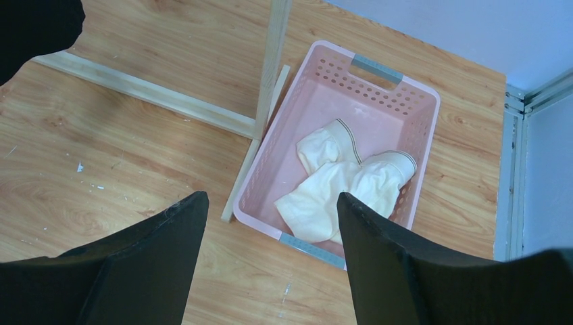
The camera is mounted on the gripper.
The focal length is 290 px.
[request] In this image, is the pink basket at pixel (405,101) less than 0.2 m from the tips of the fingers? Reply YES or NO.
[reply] NO.
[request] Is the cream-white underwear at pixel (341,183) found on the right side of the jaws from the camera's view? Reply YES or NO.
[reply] YES.
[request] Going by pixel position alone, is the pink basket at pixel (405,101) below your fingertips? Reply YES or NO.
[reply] NO.
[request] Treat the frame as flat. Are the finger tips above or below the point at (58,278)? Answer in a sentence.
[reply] In the frame, the finger tips are above the point at (58,278).
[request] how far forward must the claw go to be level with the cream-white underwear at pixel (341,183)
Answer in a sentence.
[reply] Ignoring sideways offset, the cream-white underwear at pixel (341,183) is ahead of the fingertips along the gripper's axis by 0.151 m.
